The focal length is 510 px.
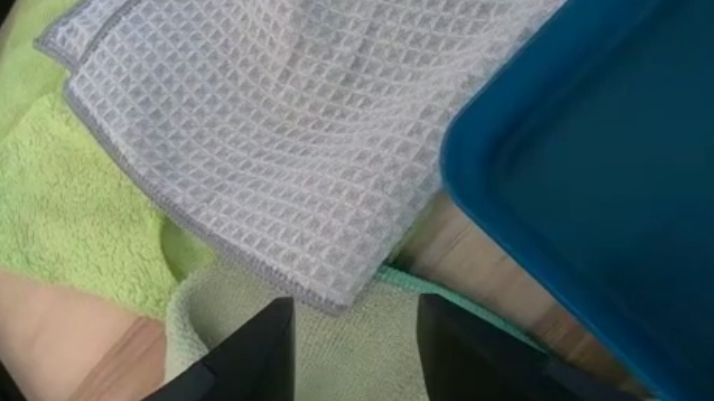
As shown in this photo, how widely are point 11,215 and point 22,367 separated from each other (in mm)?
98

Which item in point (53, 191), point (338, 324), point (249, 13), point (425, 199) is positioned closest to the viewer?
point (425, 199)

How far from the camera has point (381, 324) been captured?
20.3cm

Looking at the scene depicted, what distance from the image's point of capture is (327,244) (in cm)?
18.0

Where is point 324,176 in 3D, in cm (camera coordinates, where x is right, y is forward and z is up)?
(-1.3, 19.3, 0.9)

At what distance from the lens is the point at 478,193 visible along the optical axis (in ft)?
0.629

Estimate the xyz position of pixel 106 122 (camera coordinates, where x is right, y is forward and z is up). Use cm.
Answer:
(-11.3, 22.0, 3.6)

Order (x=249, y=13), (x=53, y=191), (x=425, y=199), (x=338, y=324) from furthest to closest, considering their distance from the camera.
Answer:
(x=53, y=191) → (x=249, y=13) → (x=338, y=324) → (x=425, y=199)

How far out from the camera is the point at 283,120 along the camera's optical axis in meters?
0.220

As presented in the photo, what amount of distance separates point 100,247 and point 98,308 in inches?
1.63

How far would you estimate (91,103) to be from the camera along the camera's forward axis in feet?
0.731

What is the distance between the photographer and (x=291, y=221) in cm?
18.9

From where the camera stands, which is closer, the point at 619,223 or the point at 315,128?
the point at 619,223

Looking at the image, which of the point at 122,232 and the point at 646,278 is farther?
the point at 122,232

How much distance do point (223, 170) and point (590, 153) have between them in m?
0.145

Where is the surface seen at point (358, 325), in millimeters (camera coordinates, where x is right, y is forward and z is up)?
(0, 203, -51)

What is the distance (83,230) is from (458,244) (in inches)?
7.51

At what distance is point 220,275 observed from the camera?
21.1 centimetres

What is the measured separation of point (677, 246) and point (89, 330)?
0.282 metres

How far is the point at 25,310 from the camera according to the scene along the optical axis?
285mm

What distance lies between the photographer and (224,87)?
0.737 ft

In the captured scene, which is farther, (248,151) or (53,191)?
(53,191)

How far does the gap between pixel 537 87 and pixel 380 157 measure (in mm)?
61
